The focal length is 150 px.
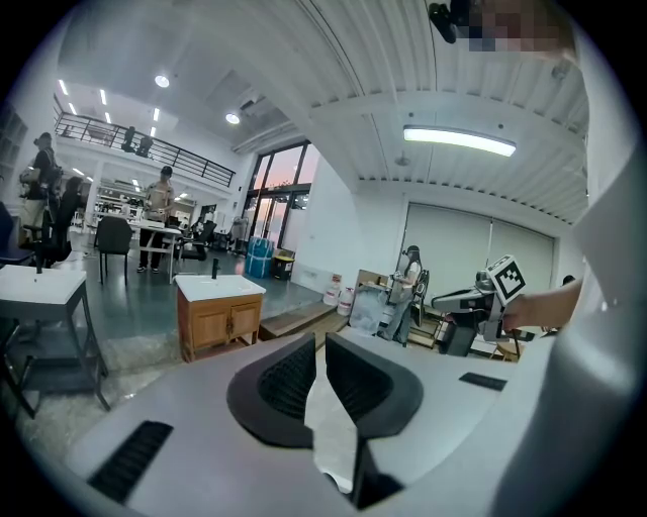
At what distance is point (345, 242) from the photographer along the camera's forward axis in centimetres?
321.7

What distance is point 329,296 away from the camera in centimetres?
286.0

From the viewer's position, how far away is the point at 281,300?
2.29 meters

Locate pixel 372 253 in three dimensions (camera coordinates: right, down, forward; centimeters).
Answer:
(105.4, -13.0, 293.8)

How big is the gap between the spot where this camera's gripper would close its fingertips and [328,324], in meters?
2.32

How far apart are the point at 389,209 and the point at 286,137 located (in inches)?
173.97

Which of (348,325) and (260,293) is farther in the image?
(348,325)

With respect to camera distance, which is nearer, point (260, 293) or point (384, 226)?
point (260, 293)

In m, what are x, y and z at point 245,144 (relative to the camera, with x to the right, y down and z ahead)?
(-3.187, -4.958, 5.180)

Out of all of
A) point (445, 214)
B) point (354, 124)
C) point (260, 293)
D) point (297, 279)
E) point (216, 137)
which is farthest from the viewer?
point (216, 137)

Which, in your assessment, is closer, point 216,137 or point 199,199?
point 216,137

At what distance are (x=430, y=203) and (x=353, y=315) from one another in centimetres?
258.6

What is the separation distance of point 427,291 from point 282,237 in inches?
155.96

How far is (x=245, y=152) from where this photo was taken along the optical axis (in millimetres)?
5686

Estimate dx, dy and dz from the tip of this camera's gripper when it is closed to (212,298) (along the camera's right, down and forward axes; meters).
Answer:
(-0.672, 0.183, 0.707)

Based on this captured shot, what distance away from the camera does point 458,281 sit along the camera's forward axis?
2.19 meters

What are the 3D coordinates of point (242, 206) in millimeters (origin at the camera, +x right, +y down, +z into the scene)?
(-3151, -2199, 5590)

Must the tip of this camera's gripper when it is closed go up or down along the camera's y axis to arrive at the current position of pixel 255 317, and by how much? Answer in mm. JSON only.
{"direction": "down", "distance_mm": 418}

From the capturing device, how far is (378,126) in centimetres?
148.6

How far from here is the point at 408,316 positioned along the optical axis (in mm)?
2242

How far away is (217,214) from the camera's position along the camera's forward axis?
18.440ft

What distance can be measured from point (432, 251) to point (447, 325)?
1.36 m

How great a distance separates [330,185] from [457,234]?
2977 mm

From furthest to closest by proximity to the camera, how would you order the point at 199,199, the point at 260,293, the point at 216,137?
the point at 199,199, the point at 216,137, the point at 260,293

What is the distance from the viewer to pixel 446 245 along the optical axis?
2.37 meters

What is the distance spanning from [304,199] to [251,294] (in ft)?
12.47

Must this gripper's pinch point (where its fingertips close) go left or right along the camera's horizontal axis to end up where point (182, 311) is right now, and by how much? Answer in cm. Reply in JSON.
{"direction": "left", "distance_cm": 89.0}
